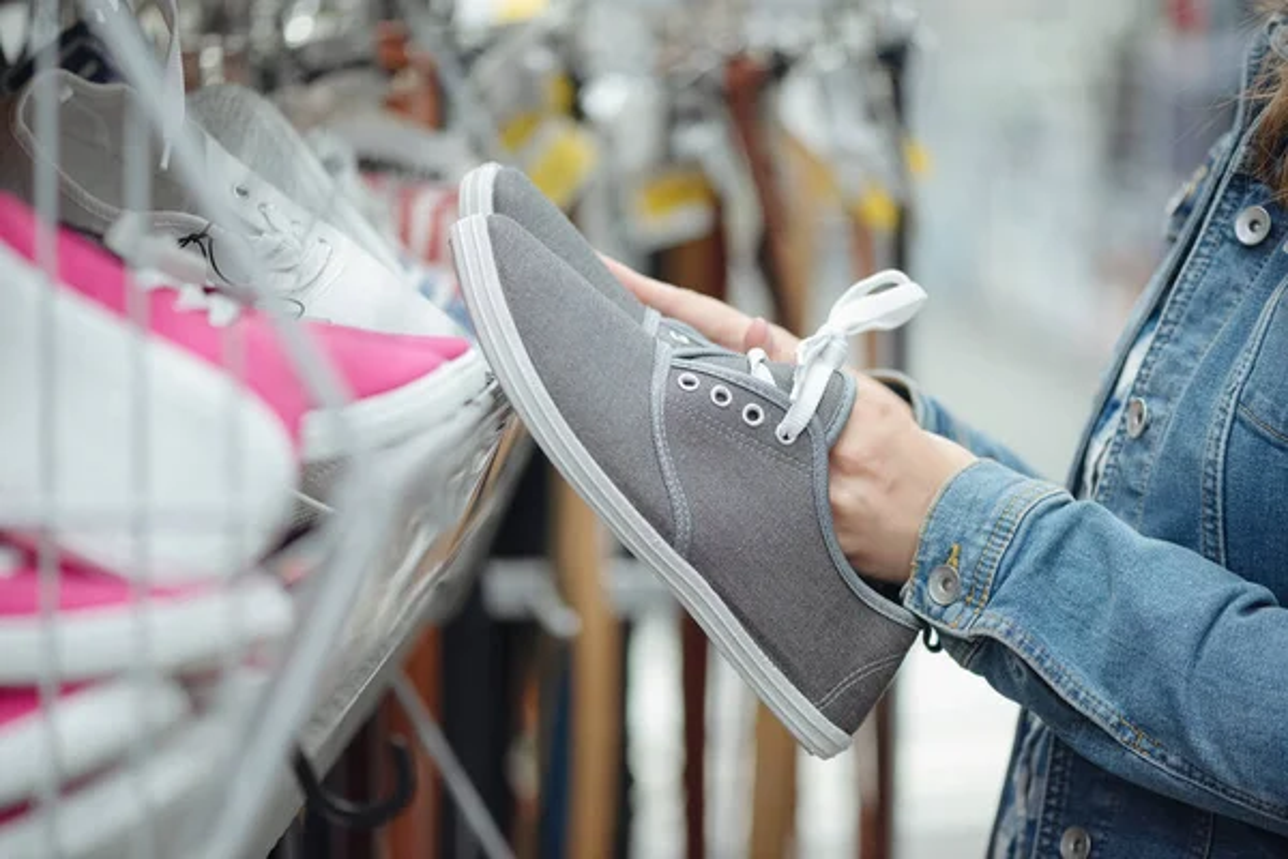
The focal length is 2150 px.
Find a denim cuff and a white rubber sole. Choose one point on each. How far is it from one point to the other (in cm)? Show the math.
Denim cuff: at (969, 544), depth ~ 85.0 cm
White rubber sole: at (617, 501), depth ~ 85.0 cm
Offset across the image ~ 14.0 cm
Depth offset = 85.0 - 85.0 = 0.0 cm
Distance = sqrt(offset across the image**2 + depth offset**2) = sqrt(14.0**2 + 0.0**2) = 14.0 cm
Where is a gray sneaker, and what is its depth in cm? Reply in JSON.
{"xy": [703, 469], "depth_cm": 86.9}
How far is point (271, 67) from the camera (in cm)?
120.0
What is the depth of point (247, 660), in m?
0.617
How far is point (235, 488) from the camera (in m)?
0.620
